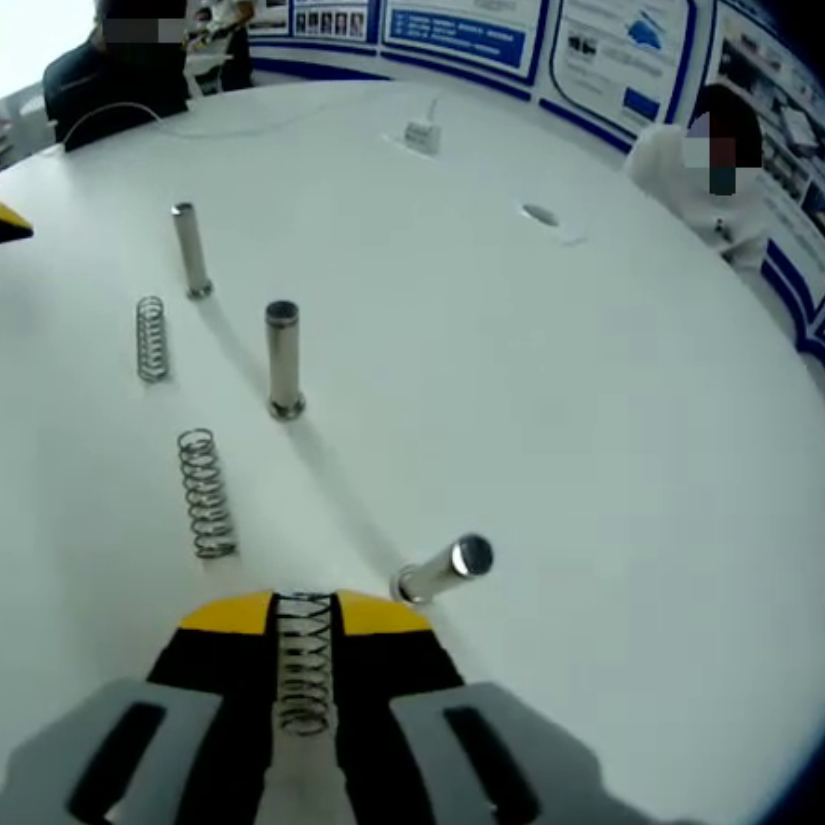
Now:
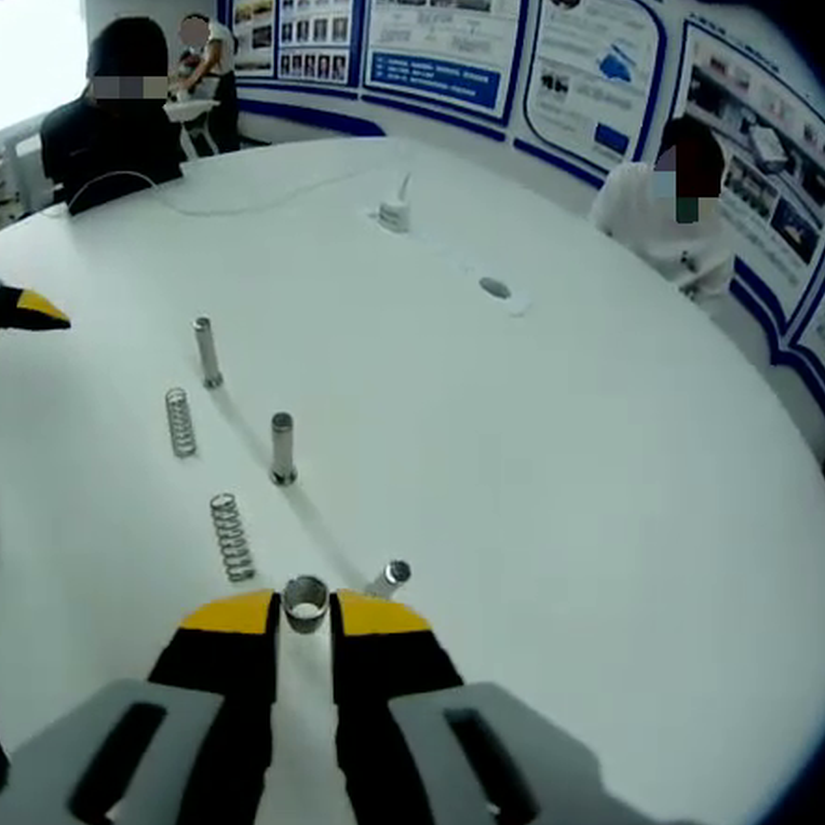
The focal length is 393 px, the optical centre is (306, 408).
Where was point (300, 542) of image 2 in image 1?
[303, 494]
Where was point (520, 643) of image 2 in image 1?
[596, 646]
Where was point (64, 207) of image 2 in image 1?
[60, 146]
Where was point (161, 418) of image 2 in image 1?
[131, 335]
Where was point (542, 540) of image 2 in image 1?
[622, 507]
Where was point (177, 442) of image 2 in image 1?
[145, 362]
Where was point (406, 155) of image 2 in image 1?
[431, 96]
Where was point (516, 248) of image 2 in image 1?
[556, 184]
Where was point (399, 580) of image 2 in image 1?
[473, 570]
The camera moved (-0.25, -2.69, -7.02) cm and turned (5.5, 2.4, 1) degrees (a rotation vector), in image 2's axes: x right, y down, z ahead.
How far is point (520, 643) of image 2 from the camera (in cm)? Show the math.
In image 1: (596, 646)
Lens distortion: too large to triangulate
Depth by eye ≈ 17.7 cm
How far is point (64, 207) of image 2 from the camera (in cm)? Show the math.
In image 1: (60, 146)
Lens distortion: too large to triangulate
Depth by eye ≈ 57.4 cm
